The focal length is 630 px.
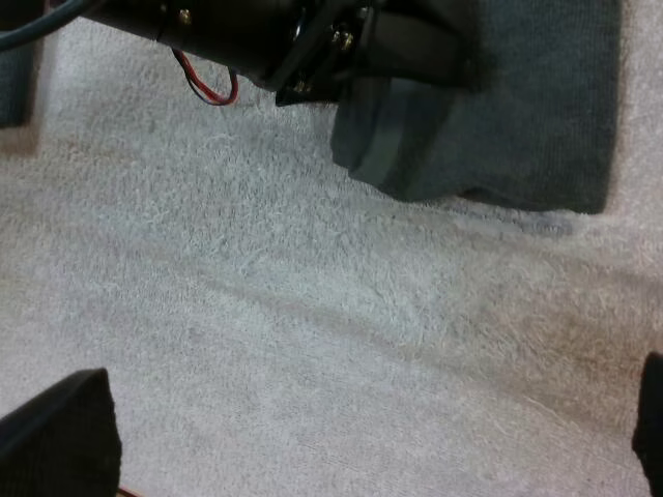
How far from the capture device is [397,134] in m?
0.361

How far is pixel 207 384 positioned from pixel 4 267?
19.7 cm

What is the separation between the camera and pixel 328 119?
0.395 m

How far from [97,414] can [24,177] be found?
0.444m

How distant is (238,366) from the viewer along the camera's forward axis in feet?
1.319

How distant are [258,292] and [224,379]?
0.197 feet

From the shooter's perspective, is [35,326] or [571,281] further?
[35,326]

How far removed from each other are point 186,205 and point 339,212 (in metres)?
0.111

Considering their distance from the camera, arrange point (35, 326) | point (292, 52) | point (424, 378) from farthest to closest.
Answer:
point (35, 326)
point (424, 378)
point (292, 52)

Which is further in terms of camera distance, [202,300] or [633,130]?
[202,300]

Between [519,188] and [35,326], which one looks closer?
[519,188]

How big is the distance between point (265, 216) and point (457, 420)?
0.171m

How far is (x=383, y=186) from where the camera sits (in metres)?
0.370

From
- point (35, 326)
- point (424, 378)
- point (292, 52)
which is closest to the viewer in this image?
point (292, 52)

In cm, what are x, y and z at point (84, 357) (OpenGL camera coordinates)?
(-17.9, -7.0, -44.6)

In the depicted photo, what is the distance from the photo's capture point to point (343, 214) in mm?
385

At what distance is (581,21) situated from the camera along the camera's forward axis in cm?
34.3

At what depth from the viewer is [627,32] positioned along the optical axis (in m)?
0.336

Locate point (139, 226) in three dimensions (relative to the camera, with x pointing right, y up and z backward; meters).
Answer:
(-0.139, 0.022, -0.440)

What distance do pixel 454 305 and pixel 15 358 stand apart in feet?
1.075

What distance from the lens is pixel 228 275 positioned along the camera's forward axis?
41.1 centimetres

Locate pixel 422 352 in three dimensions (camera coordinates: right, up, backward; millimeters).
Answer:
(47, -54, -360)

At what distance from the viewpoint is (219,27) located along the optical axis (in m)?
0.260
